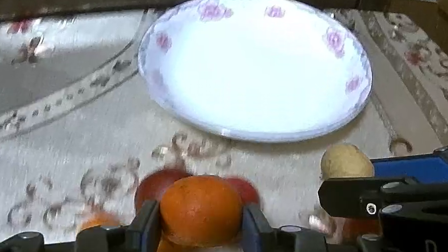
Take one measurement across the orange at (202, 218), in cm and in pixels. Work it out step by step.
Actual size ≈ 2.8 cm
Edges: (201, 175), (203, 247)
Apparent size = √((203 - 201)² + (247 - 175)²) = 72 px
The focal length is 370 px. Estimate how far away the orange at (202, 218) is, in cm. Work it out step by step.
Distance = focal length · actual size / apparent size = 370 · 2.8 / 72 = 14.4 cm
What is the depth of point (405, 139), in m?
0.264
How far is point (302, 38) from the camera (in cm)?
32.8
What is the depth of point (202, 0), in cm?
33.4
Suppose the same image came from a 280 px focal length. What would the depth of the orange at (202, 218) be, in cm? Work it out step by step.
Distance = focal length · actual size / apparent size = 280 · 2.8 / 72 = 10.9 cm
